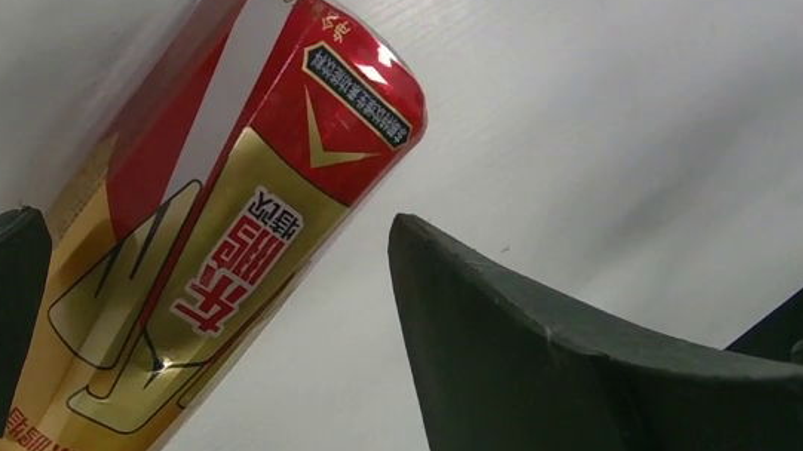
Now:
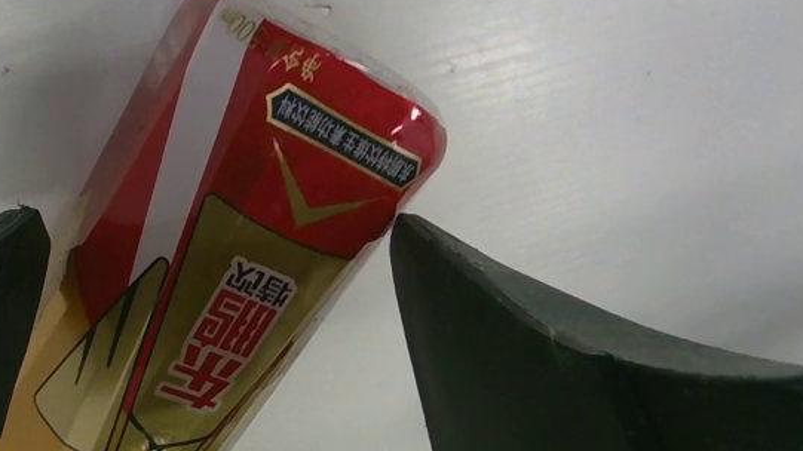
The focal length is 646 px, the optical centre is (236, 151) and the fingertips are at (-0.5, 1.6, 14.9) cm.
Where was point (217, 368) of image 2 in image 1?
[226, 292]
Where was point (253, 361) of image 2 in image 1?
[257, 290]
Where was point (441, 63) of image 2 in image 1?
out of view
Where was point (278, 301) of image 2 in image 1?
[286, 235]
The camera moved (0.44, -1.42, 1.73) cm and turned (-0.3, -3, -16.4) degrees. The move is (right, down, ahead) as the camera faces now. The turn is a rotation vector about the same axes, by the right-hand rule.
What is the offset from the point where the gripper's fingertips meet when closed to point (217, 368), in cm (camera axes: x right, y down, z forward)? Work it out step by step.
Same point in image 1: (226, 292)
Lens distortion: small
Corrected for the turn = (226, 292) rotated by (0.3, 3, 16.4) degrees = (221, 285)
Disparity in y = 285 - 368 = -83 px
Pixels from centre = 285 - 151 = 134 px
Depth = (focal length * move down - pixels from centre * move ahead) / disparity = (646 * (-1.42) - 134 * 1.73) / (-83) = (-917.32 - 231.82) / (-83) = -1149.14 / (-83) = 13.8 cm
Right of the camera = (x - centre x) * depth / focal length = (217 - 236) * 13.8 / 646 = -0.4 cm
Down from the camera = (y - centre y) * depth / focal length = (368 - 151) * 13.8 / 646 = 4.6 cm
From the fingertips = (right, down, depth) - fingertips = (-0.4, 4.6, 13.8) - (-0.5, 1.6, 14.9) = (0.1, 3.0, -1.1) cm
Between the fingers? maybe
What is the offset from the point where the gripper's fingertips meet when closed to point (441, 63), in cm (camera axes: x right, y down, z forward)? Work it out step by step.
Same point in image 1: out of view, so can't triangulate
Depth ≈ 20.5 cm
Right of the camera = (x - centre x) * depth / focal length = (441 - 236) * 20.5 / 646 = 6.5 cm
Down from the camera = (y - centre y) * depth / focal length = (63 - 151) * 20.5 / 646 = -2.8 cm
From the fingertips = (right, down, depth) - fingertips = (6.5, -2.8, 20.5) - (-0.5, 1.6, 14.9) = (7.0, -4.4, 5.6) cm
Between the fingers? no
